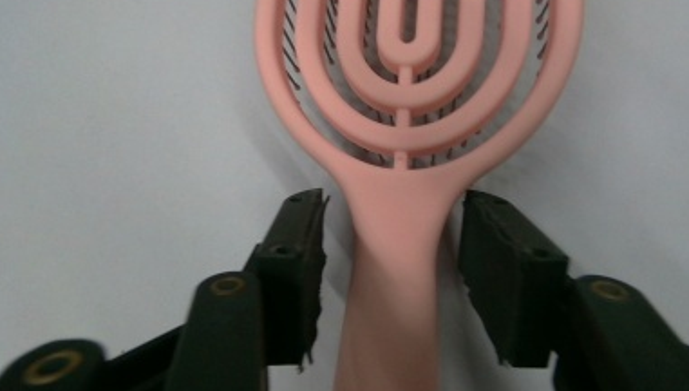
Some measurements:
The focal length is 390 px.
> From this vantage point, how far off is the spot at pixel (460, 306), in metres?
0.111m
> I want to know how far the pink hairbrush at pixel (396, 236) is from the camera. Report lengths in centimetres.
8.9cm
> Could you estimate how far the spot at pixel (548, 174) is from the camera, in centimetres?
11.3cm
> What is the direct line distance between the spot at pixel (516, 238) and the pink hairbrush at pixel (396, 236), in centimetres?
2.7cm
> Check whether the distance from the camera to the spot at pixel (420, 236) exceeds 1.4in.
yes
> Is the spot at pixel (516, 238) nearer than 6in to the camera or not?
yes
